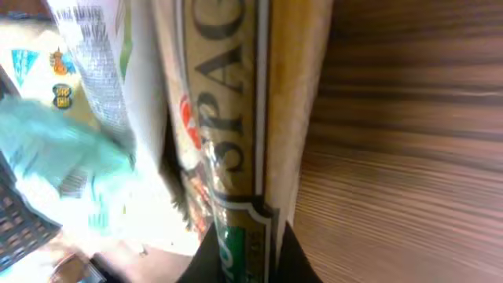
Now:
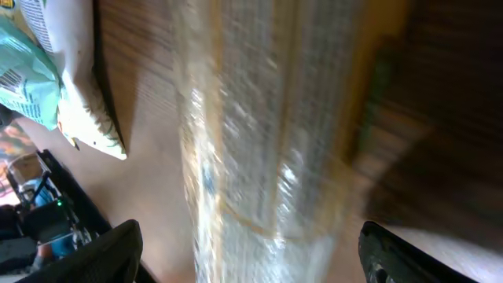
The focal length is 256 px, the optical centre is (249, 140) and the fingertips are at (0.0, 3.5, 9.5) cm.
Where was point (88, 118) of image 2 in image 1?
[175, 214]
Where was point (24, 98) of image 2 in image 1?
[92, 202]
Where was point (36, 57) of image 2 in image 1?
[101, 143]
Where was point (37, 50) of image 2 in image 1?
[101, 136]
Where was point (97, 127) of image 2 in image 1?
[183, 223]
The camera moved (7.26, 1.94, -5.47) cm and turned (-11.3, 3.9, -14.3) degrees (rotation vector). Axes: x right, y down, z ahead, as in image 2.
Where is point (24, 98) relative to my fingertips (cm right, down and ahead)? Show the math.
Same point in image 1: (92, 202)
Lens distortion: small
With the camera's turn undone = (92, 202) rotated by (11.3, -3.9, 14.3) degrees = (65, 109)
Disparity in x = 65 - 24 = 41 px
Pixels from centre = 65 - 249 = -184 px
Depth = (focal length * move right - pixels from centre * move ahead) / disparity = (256 * 7.26 - (-184) * (-5.47)) / 41 = (1858.56 - 1006.48) / 41 = 852.08 / 41 = 20.8 cm
Right of the camera ~ -18.5 cm
Down from the camera ~ -3.4 cm
From the fingertips = (right, down, depth) - fingertips = (-18.5, -3.4, 20.8) - (0.0, 3.5, 9.5) = (-18.5, -6.9, 11.3) cm
Between the fingers? no
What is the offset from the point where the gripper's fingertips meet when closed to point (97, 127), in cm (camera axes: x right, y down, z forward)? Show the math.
Same point in image 1: (183, 223)
Lens distortion: small
With the camera's turn undone = (183, 223) rotated by (11.3, -3.9, 14.3) degrees = (155, 151)
Disparity in x = 155 - 97 = 58 px
Pixels from centre = 155 - 249 = -94 px
Depth = (focal length * move right - pixels from centre * move ahead) / disparity = (256 * 7.26 - (-94) * (-5.47)) / 58 = (1858.56 - 514.18) / 58 = 1344.38 / 58 = 23.2 cm
Right of the camera = (x - centre x) * depth / focal length = (97 - 249) * 23.2 / 256 = -13.8 cm
Down from the camera = (y - centre y) * depth / focal length = (127 - 140) * 23.2 / 256 = -1.2 cm
From the fingertips = (right, down, depth) - fingertips = (-13.8, -1.2, 23.2) - (0.0, 3.5, 9.5) = (-13.8, -4.7, 13.7) cm
Between the fingers? no
